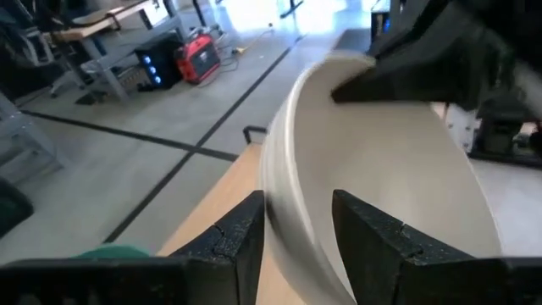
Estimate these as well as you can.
<question>Is the white bowl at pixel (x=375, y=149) further left than the gripper is?
[a] Yes [b] No</question>
<answer>[b]</answer>
<question>How far must the end effector move forward until its tips are level with the white bowl?
[a] 21.8 cm [b] 7.8 cm [c] 13.0 cm</question>
<answer>[b]</answer>
